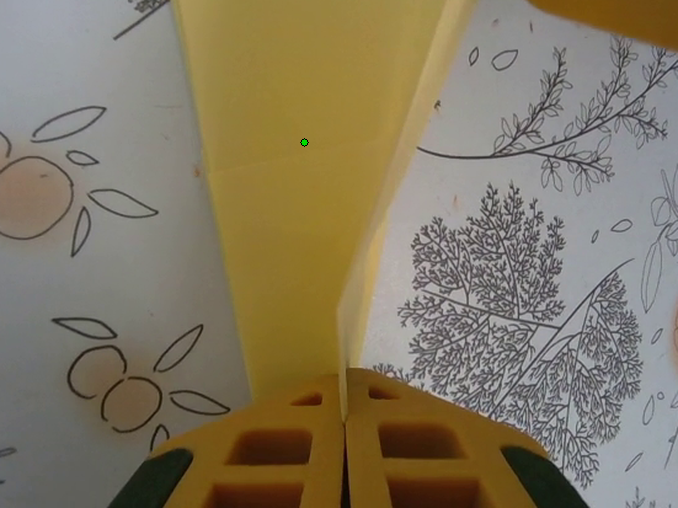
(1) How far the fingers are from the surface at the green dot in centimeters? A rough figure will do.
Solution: 5
